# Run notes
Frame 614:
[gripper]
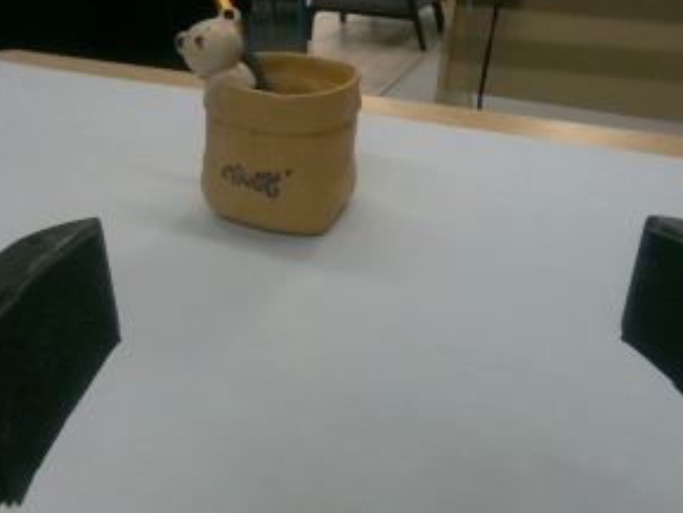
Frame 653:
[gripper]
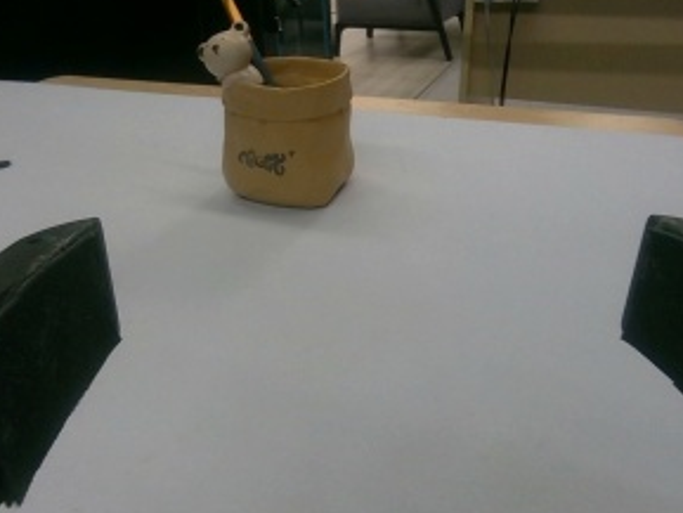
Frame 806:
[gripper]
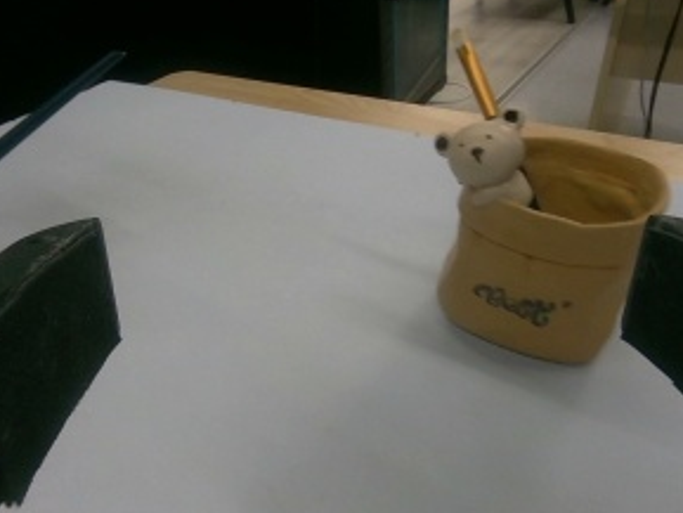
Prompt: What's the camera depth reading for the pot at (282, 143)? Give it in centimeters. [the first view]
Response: 24.0

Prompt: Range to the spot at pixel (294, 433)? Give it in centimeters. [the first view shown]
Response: 17.5

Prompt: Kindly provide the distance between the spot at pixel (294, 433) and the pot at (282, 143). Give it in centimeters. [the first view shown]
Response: 13.1

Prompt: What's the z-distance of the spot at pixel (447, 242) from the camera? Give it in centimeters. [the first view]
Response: 27.1

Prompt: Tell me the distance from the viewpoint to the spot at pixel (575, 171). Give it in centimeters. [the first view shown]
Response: 33.9

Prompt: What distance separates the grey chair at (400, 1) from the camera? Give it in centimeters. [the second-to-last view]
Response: 317.4

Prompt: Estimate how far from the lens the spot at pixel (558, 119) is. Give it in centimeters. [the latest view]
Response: 195.5

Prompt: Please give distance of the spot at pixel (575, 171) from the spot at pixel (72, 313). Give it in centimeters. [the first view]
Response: 33.3

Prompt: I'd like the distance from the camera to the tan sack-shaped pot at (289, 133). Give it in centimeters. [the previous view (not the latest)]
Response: 29.3

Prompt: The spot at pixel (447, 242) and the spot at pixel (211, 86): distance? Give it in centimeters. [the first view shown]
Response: 14.1

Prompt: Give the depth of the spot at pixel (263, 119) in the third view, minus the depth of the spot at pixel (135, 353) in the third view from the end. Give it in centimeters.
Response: 26.6

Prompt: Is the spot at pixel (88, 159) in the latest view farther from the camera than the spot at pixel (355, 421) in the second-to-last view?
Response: yep

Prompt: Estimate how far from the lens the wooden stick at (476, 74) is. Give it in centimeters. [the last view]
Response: 22.7

